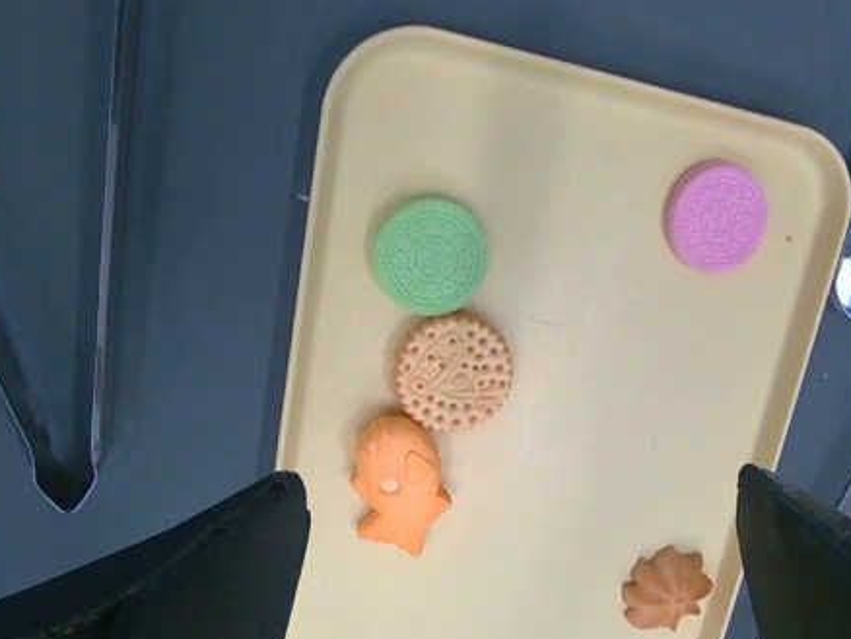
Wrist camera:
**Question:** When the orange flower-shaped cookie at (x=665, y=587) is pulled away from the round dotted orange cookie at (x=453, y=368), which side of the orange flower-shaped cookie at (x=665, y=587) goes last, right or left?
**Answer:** Left.

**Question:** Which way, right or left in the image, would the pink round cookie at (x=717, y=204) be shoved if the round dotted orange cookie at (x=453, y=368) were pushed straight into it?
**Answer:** Right.

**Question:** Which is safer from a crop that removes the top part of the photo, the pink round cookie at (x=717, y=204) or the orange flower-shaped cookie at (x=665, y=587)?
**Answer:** The orange flower-shaped cookie.

